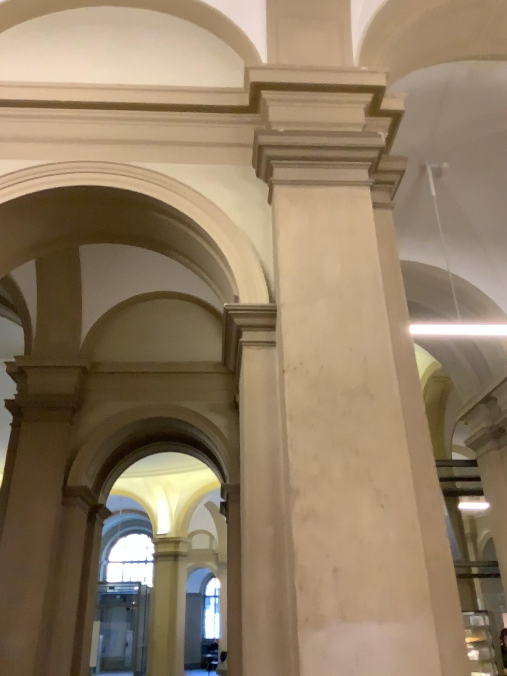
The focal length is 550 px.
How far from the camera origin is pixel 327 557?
2.22 m

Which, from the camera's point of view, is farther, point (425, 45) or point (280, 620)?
point (425, 45)

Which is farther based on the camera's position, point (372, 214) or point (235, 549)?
point (372, 214)

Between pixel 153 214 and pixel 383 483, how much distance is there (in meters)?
2.06

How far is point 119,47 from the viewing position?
12.8 ft

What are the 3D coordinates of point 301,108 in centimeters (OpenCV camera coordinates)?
(30, -136, 339)

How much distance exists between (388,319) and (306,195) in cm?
84

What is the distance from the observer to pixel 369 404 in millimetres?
2545

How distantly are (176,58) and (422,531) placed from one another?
3382 mm

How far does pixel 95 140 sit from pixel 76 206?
1.42 feet

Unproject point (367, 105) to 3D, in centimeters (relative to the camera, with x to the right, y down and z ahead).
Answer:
(72, -142, 349)

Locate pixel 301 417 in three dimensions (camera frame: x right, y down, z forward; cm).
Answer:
(22, 39, 249)

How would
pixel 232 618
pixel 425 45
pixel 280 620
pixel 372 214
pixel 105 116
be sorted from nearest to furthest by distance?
pixel 280 620
pixel 232 618
pixel 372 214
pixel 105 116
pixel 425 45

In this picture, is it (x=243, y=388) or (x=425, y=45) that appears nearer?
(x=243, y=388)

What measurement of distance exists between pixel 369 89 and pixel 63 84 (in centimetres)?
193

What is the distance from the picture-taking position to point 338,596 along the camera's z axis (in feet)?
7.08

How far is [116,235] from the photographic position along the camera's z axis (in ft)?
12.1

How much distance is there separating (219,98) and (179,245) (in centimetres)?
98

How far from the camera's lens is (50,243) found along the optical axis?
3604 millimetres

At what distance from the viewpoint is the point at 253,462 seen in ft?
8.50

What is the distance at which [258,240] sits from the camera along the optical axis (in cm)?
316

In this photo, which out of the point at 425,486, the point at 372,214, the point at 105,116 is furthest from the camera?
the point at 105,116

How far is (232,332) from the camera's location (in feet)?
10.5
